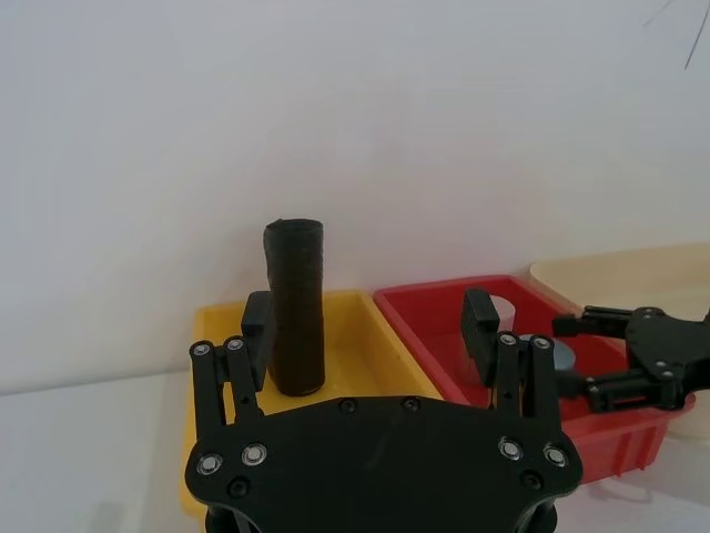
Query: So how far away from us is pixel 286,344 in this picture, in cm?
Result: 41.6cm
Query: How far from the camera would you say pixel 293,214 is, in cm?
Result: 45.0cm
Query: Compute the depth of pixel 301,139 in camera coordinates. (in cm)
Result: 41.6cm
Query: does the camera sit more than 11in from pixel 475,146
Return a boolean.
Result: true
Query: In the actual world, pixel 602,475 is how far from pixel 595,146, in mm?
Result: 369mm
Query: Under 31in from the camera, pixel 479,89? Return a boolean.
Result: true
